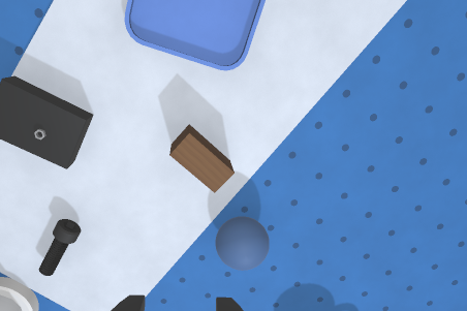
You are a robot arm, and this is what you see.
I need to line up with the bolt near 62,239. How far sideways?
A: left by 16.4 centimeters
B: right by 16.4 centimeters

A

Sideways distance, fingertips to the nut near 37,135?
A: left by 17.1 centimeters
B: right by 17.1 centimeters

A

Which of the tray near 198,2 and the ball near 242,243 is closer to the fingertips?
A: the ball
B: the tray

A

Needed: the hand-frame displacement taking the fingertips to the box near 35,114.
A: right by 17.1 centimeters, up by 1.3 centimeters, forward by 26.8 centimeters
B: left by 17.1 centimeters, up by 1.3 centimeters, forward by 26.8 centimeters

B

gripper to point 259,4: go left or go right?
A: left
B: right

B

